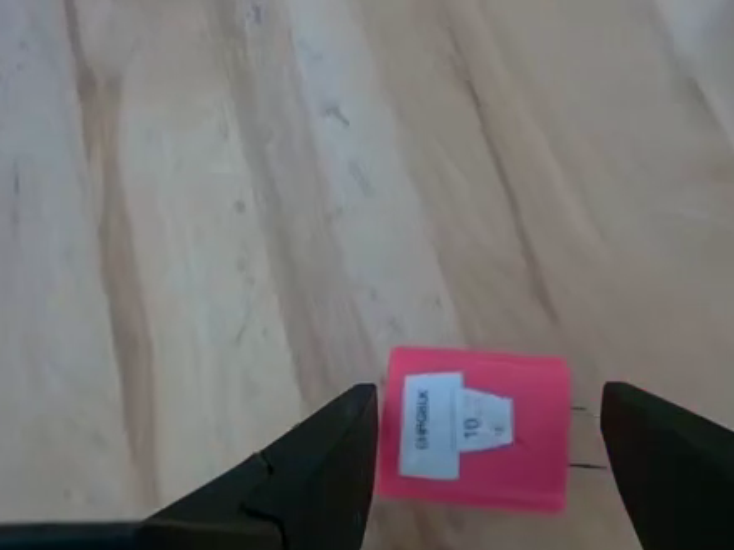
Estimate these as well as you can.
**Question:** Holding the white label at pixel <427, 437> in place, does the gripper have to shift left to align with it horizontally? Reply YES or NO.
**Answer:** YES.

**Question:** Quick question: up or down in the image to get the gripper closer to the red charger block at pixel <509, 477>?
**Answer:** Down.

